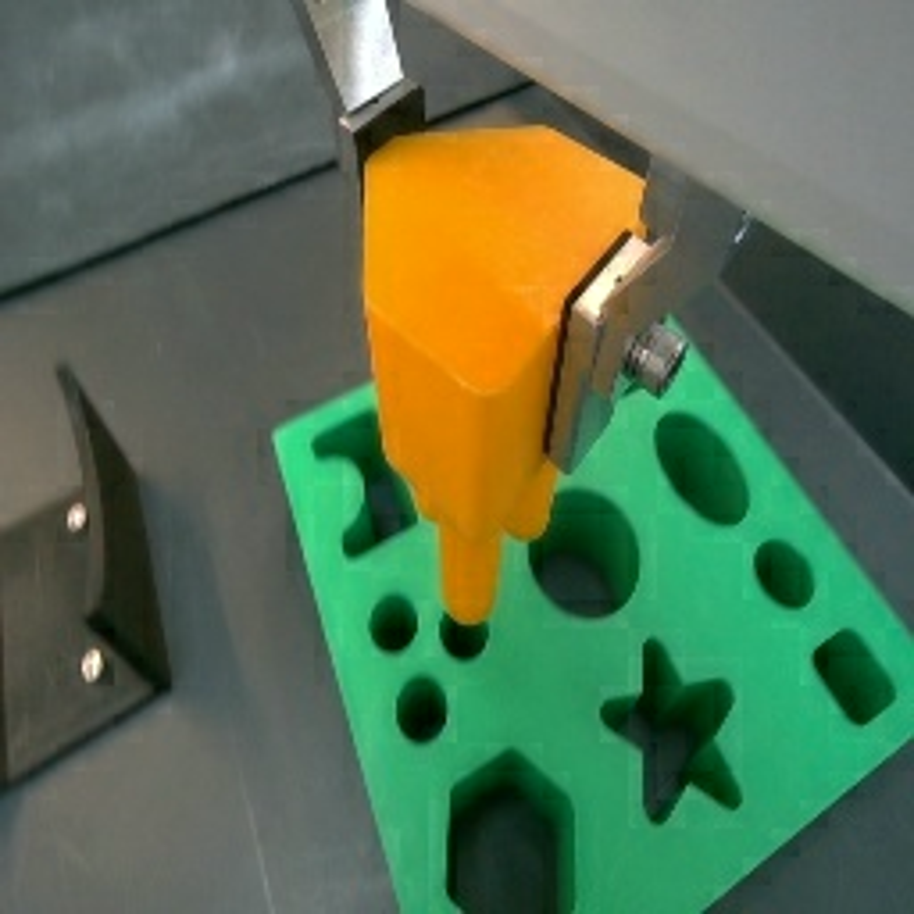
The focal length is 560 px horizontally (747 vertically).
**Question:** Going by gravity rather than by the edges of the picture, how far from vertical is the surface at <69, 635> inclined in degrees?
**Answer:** 89 deg

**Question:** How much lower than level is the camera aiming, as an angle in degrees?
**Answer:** 55 deg

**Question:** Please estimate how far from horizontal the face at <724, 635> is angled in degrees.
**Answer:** 1 deg

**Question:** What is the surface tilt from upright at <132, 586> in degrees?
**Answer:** 1 deg

